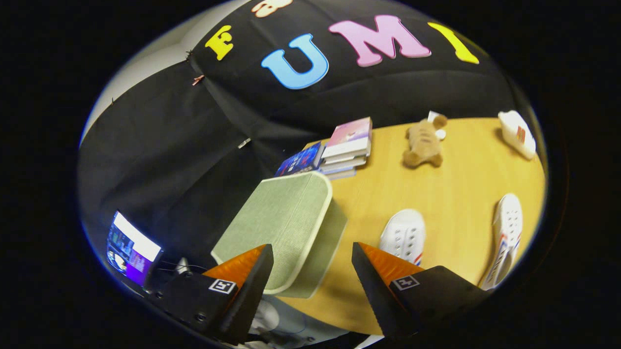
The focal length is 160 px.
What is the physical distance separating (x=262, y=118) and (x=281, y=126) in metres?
0.148

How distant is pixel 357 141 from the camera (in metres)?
0.508

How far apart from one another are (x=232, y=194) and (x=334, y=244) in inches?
33.66

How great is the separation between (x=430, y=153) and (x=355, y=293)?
448mm

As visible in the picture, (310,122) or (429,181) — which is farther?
(310,122)

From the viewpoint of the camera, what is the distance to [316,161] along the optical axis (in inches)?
24.38

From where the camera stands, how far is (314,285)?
272 mm

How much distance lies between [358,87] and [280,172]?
23.36 inches

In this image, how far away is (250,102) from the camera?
908 mm

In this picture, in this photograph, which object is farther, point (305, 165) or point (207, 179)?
point (207, 179)

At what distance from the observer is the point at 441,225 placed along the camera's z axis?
243mm

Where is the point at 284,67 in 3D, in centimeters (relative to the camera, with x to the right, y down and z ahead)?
(-13.4, -62.6, 64.1)

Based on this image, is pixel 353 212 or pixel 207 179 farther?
pixel 207 179

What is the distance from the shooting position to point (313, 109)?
0.810m

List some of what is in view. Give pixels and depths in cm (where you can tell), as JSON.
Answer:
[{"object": "box", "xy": [284, 224]}, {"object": "teddy", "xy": [423, 144], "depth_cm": 38.0}]

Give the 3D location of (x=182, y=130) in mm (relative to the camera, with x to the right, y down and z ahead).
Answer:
(-829, -336, 769)

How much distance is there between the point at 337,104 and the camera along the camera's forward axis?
73.8cm

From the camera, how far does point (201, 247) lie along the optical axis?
2.398ft
